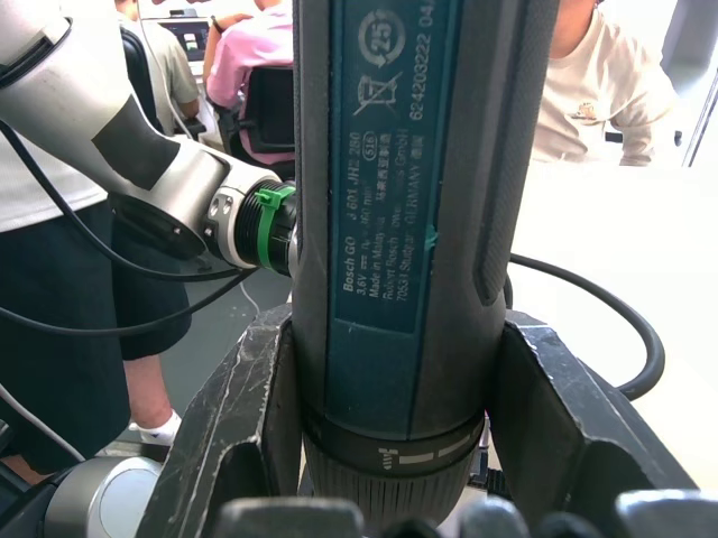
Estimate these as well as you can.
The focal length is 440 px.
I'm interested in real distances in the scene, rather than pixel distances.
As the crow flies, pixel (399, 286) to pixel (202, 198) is 23 cm.
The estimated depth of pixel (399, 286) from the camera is 6 cm.
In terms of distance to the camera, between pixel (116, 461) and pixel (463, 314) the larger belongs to pixel (116, 461).
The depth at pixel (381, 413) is 7 cm.
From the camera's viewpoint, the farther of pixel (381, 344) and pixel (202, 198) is pixel (202, 198).
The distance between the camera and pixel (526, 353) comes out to 7 cm.
